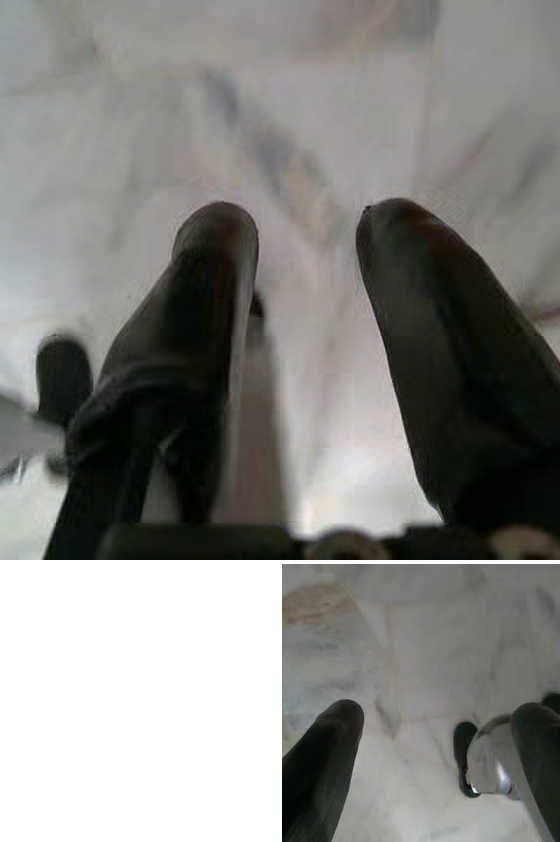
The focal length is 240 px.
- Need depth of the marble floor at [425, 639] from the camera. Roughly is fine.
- 0.60 meters
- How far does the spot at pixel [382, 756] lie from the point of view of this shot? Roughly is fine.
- 0.60 meters
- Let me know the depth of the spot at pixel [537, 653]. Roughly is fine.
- 0.60 meters
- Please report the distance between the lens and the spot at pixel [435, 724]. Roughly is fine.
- 0.60 meters
